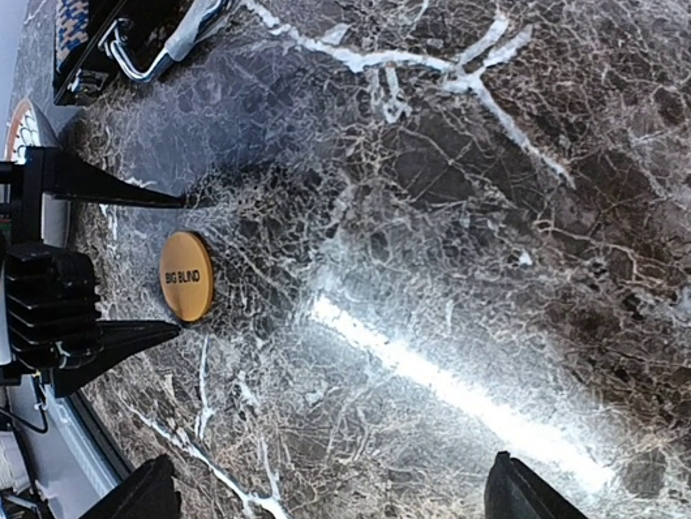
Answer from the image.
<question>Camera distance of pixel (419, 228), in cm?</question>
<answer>14.8 centimetres</answer>
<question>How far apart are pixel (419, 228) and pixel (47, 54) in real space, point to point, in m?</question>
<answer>0.494 metres</answer>
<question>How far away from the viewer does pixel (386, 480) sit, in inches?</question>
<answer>6.5 inches</answer>
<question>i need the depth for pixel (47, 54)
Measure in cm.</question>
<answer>39.5 centimetres</answer>
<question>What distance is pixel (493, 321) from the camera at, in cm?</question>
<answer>13.4 centimetres</answer>
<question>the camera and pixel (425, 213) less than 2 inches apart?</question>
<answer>No</answer>
